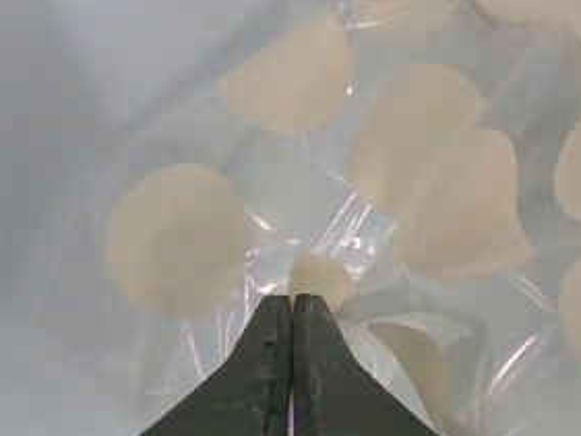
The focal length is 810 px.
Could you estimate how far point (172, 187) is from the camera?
16.4 centimetres

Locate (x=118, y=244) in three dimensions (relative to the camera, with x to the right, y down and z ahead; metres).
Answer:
(-0.035, 0.005, 0.161)

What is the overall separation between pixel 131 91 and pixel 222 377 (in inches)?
2.92

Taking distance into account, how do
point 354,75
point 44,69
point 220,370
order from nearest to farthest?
point 220,370
point 44,69
point 354,75

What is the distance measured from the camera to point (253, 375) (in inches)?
4.10

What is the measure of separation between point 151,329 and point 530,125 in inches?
3.77

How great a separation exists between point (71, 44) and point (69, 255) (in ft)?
0.134

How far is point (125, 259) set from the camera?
0.531 feet

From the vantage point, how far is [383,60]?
17.3 cm

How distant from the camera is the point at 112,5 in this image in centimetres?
15.3

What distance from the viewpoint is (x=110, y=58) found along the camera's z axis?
0.507ft

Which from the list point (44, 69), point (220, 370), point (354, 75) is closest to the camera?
point (220, 370)

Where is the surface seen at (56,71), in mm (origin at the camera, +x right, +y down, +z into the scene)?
(-44, -28, 150)

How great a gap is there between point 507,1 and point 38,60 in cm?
10.4

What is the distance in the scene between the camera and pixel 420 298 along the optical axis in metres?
0.169

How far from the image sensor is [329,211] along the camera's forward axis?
6.62 inches

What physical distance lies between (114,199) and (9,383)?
4.1 centimetres

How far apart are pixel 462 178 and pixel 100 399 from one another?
89mm

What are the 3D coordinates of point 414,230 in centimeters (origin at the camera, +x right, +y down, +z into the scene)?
(2.6, 0.2, 17.0)

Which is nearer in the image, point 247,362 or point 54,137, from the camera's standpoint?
point 247,362

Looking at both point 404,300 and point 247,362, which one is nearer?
point 247,362

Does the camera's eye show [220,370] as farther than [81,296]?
No

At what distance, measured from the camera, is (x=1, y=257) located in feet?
0.497
